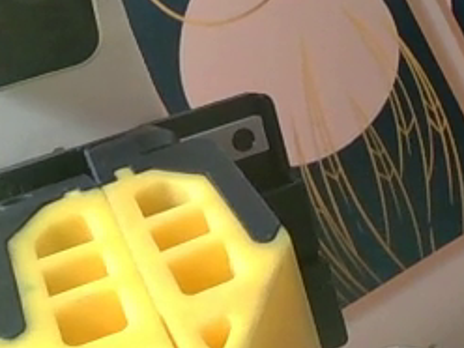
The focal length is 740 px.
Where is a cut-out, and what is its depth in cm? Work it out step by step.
Pixel: (96, 317)
Edges: (59, 328), (122, 307)
Apparent size = sqrt((122 - 59)**2 + (328 - 307)**2) = 66 px
True size ~ 1.0 cm
Depth = focal length * true size / apparent size = 740 * 1.0 / 66 = 11.2 cm
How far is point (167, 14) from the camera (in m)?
0.806
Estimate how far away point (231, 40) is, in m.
0.820
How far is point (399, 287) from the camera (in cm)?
86.0
